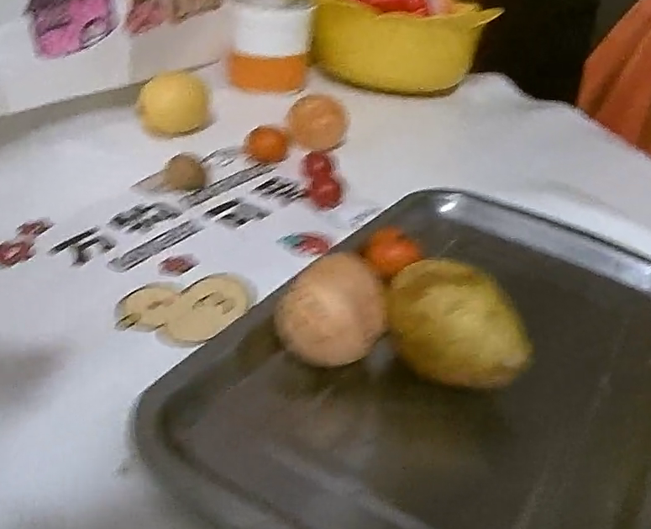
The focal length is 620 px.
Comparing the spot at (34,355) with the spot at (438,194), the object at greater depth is the spot at (438,194).
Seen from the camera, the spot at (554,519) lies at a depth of 21.8 cm.
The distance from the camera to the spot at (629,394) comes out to 28.5 cm.
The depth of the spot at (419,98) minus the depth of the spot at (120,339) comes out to 37.3 cm.
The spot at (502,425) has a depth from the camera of 26.2 cm.
